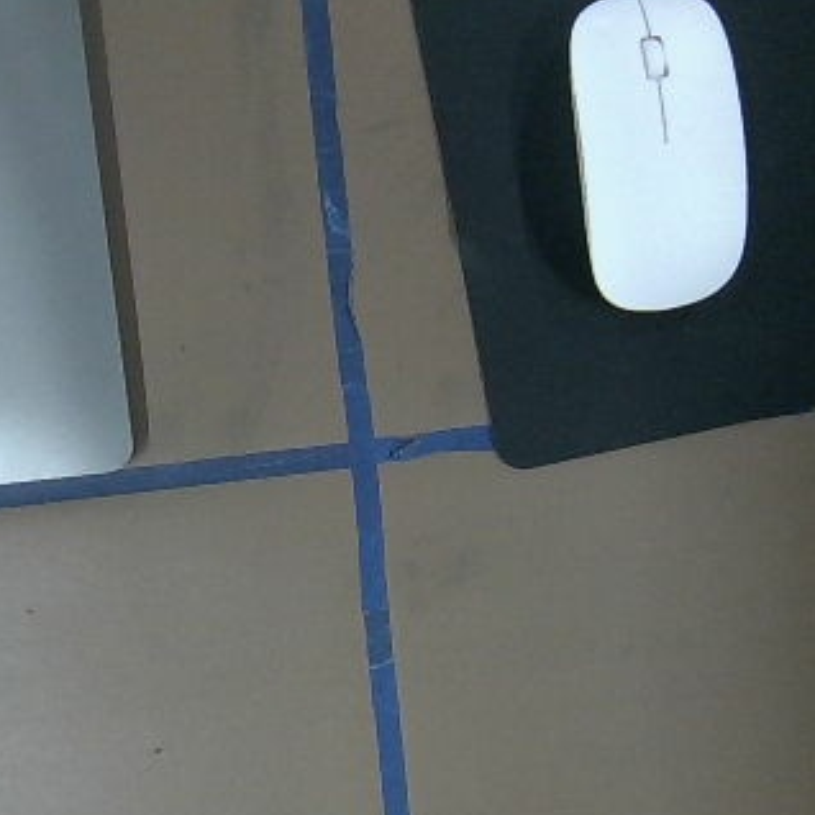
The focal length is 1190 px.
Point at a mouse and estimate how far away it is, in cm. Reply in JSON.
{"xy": [649, 49], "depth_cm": 41.7}
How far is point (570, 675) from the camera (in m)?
0.473
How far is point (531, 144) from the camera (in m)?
0.443
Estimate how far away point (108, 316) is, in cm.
44.7
